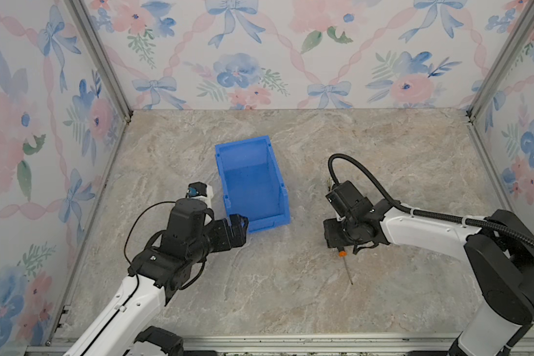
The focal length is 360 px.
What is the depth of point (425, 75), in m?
1.154
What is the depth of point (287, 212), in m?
0.914
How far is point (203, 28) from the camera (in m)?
1.026
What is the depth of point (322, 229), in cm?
96.1
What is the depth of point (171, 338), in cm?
68.1
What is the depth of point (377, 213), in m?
0.677
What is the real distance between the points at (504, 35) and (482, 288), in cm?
82.0
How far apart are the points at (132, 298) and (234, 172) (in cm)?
55.8
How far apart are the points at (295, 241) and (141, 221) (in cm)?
41.4
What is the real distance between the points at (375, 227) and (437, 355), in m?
0.344
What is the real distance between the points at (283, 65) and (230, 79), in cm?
17.6
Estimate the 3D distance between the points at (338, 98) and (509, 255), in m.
0.783
